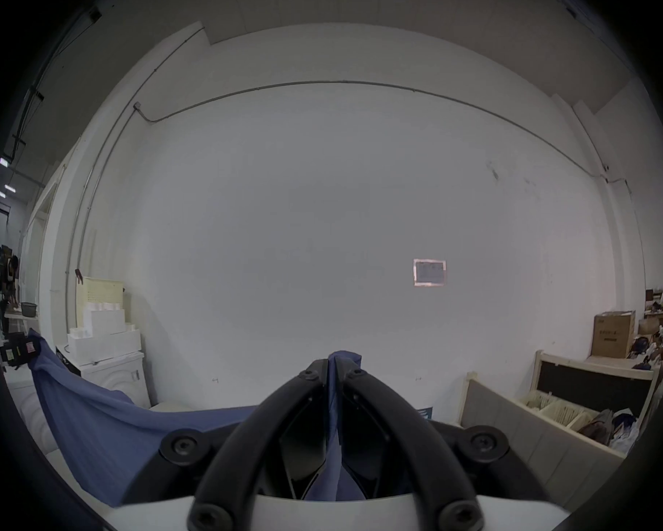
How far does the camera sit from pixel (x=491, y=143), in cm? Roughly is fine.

about 130 centimeters

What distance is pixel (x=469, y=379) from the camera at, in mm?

about 945 millimeters

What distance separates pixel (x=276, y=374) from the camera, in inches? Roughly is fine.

about 41 inches

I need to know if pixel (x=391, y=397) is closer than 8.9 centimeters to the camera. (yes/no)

yes

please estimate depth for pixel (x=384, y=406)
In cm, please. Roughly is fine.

about 6 centimeters

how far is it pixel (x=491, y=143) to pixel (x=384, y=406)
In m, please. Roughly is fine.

about 2.23 meters

